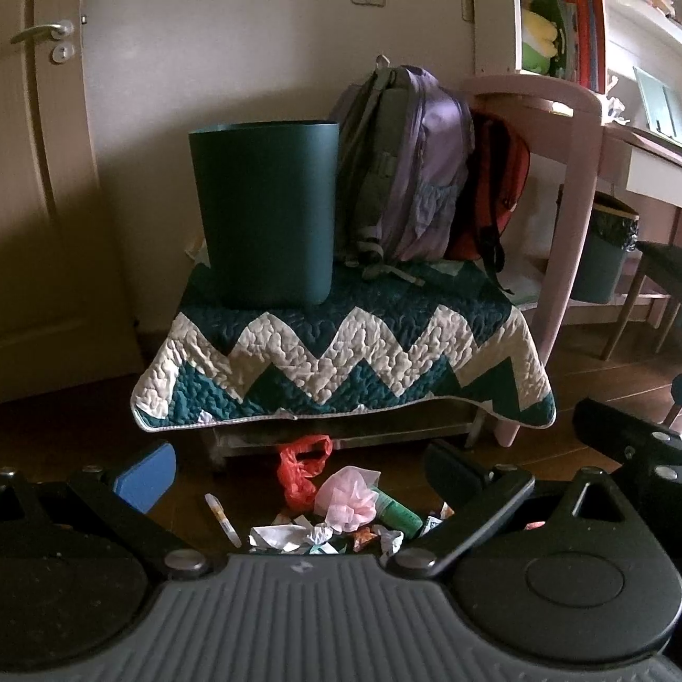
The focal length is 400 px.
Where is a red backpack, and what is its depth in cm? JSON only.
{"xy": [493, 183], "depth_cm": 69.1}
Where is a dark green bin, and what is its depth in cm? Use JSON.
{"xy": [265, 209], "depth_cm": 53.1}
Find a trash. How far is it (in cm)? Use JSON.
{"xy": [331, 516], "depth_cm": 66.1}
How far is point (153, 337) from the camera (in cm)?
117.1
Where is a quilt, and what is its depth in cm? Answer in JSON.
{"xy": [341, 345], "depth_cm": 61.0}
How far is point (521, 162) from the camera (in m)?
0.645
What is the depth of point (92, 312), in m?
0.973
